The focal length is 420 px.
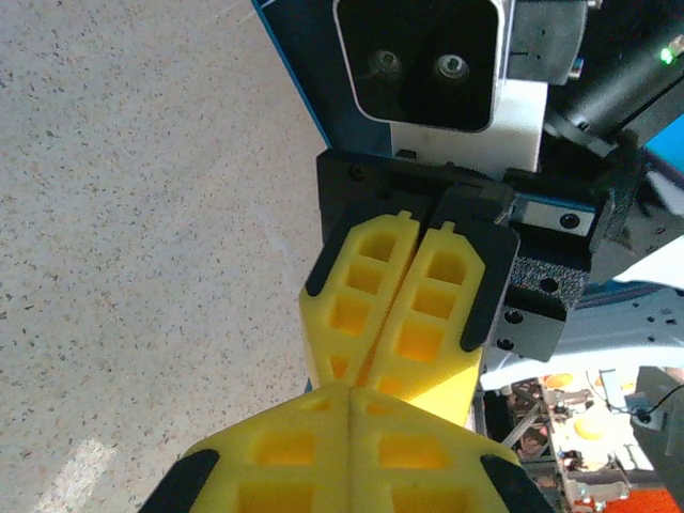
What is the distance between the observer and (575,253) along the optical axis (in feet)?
0.455

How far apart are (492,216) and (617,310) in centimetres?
33.6

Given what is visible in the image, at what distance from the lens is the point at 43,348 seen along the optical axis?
208 mm

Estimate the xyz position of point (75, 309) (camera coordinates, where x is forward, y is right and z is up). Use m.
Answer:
(0.227, -0.147, -0.029)

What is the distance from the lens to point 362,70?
118 millimetres

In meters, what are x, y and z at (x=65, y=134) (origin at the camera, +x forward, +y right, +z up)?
(0.250, -0.168, 0.074)

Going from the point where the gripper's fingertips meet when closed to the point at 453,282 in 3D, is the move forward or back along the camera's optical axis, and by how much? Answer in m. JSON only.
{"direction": "forward", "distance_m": 0.027}

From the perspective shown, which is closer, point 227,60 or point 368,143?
point 227,60

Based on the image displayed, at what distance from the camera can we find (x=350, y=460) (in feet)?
0.200

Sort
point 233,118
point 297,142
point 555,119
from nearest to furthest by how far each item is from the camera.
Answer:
point 555,119 < point 233,118 < point 297,142

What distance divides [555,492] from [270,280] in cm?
359.9

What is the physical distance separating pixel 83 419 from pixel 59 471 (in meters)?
0.025

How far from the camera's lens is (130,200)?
28.0cm

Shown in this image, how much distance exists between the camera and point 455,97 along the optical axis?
0.115 metres

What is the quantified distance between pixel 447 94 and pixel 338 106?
1.801ft

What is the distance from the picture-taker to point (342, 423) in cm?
7.1

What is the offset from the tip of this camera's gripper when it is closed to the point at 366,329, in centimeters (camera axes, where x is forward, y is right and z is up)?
(1.6, 0.5, 1.5)

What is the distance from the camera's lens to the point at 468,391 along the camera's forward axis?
0.344 feet

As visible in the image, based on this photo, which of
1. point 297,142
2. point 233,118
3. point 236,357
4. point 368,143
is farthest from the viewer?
point 368,143

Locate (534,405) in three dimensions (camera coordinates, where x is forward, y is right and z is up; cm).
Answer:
(356.7, 166.7, -129.3)

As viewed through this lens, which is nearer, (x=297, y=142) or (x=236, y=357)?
(x=236, y=357)

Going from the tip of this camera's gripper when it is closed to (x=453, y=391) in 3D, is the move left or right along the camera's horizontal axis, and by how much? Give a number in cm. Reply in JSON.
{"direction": "right", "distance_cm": 2.6}

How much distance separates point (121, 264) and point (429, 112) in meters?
0.221

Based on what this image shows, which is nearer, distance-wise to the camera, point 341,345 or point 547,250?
point 341,345

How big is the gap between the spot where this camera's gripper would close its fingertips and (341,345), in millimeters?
19

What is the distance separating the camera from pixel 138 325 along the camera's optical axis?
26.0cm
